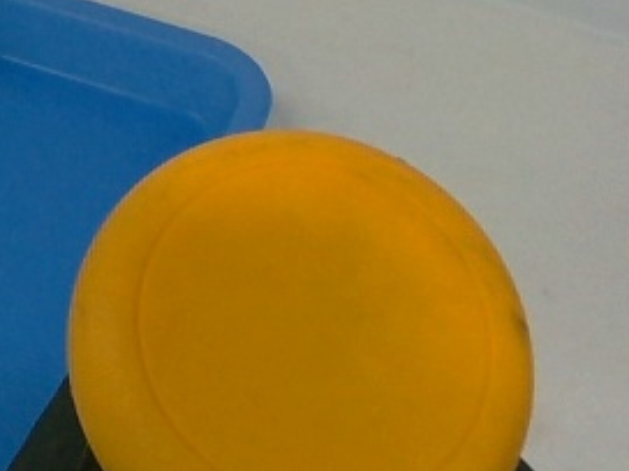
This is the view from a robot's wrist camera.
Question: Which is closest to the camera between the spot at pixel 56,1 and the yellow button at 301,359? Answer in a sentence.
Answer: Of the spot at pixel 56,1 and the yellow button at 301,359, the shallower in depth is the yellow button at 301,359.

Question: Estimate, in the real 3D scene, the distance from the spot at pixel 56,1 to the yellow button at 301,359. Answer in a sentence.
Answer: The real-world distance between the spot at pixel 56,1 and the yellow button at 301,359 is approximately 36.3cm.

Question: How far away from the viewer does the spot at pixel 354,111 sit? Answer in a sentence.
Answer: Seen from the camera, the spot at pixel 354,111 lies at a depth of 44.3cm.

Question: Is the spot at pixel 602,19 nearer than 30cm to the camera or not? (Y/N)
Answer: N

